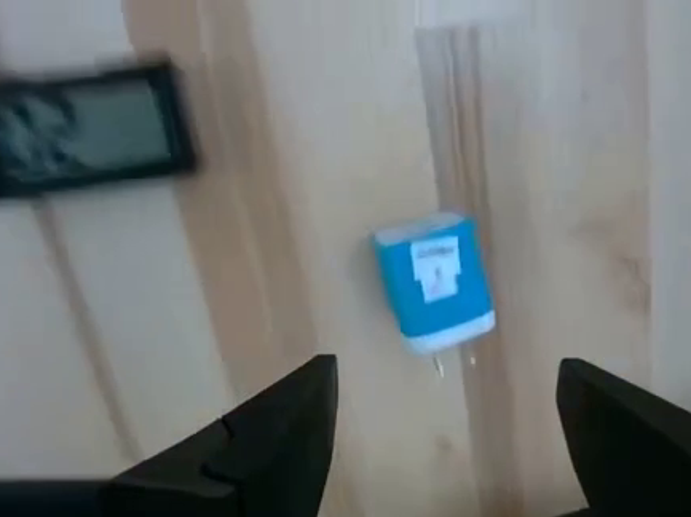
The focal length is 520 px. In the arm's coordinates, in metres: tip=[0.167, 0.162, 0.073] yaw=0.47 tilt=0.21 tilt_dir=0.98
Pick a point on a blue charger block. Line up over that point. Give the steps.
Blue charger block: at (426, 249)
Spot straight below the gripper: (397, 300)
Offset right in the image ≈ 0.009 m
Offset up in the image ≈ 0.016 m
Image right, in the arm's axes = (cos(yaw), sin(yaw)) = (cos(0.47), sin(0.47)) = (0.892, 0.453)
Image up, in the arm's axes = (-sin(yaw), cos(yaw)) = (-0.453, 0.892)
Move = offset right × image right + offset up × image up = 0.009 × (0.892, 0.453) + 0.016 × (-0.453, 0.892) = (0.001, 0.018) m
Target = tip + move = (0.167, 0.162) + (0.001, 0.018) = (0.168, 0.180) m
Length of the move = √(0.001² + 0.018²) = 0.018 m
Lined up to begin with (within 0.02 m)? 0.018 < 0.02, so yes
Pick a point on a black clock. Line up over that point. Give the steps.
Black clock: at (61, 133)
Spot straight below the gripper: (397, 300)
Offset right in the image ≈ -0.099 m
Offset up in the image ≈ 0.051 m
Image right, in the arm's axes = (cos(yaw), sin(yaw)) = (cos(0.47), sin(0.47)) = (0.892, 0.453)
Image up, in the arm's axes = (-sin(yaw), cos(yaw)) = (-0.453, 0.892)
Move = offset right × image right + offset up × image up = -0.099 × (0.892, 0.453) + 0.051 × (-0.453, 0.892) = (-0.111, 0.001) m
Target = tip + move = (0.167, 0.162) + (-0.111, 0.001) = (0.056, 0.163) m
Length of the move = √((-0.111)² + 0.001²) = 0.111 m
Lined up to begin with (within 0.02 m)? 0.111 ≥ 0.02, so no
